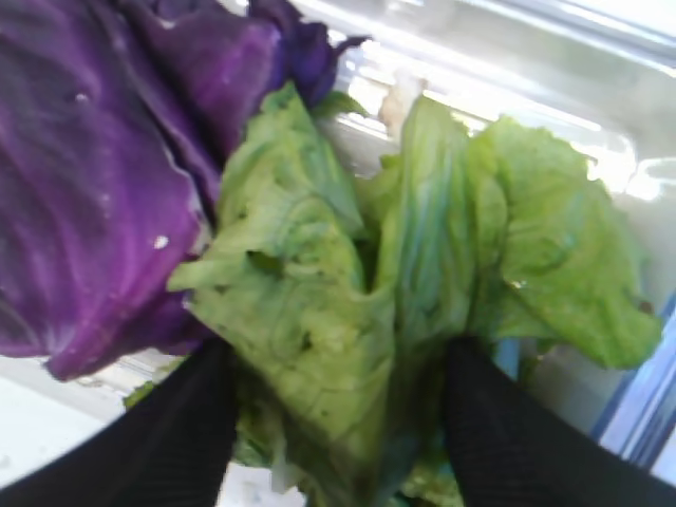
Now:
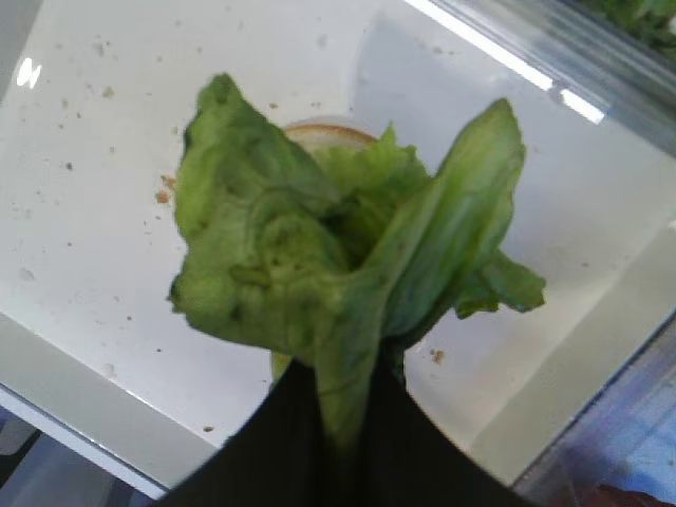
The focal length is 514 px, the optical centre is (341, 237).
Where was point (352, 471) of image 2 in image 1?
moved
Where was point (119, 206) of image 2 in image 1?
out of view
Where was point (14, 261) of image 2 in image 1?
out of view
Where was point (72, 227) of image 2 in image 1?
out of view
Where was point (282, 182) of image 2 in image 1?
moved
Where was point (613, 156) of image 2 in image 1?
out of view
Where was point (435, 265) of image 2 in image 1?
moved
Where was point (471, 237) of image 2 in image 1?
moved
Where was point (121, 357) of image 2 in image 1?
out of view
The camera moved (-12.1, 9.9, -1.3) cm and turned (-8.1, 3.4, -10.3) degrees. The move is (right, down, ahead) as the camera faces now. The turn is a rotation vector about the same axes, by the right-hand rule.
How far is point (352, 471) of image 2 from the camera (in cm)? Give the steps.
Match in image 1: it moved, so can't triangulate
Depth by eye ≈ 8.8 cm
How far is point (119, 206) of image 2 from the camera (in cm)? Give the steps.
Match in image 1: out of view, so can't triangulate
Depth by eye ≈ 21.1 cm
